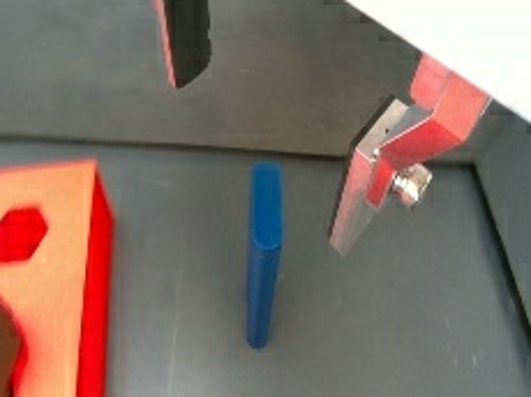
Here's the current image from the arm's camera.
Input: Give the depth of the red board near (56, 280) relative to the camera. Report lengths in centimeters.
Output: Looks like 21.1 cm.
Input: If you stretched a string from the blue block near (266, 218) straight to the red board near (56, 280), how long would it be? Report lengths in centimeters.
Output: Around 13.0 cm, point to point.
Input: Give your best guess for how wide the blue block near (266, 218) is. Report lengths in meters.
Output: Around 0.013 m, I'd say.
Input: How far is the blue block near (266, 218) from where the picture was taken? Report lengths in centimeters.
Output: Approximately 17.3 cm.
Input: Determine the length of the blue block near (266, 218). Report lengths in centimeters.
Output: around 10.3 cm
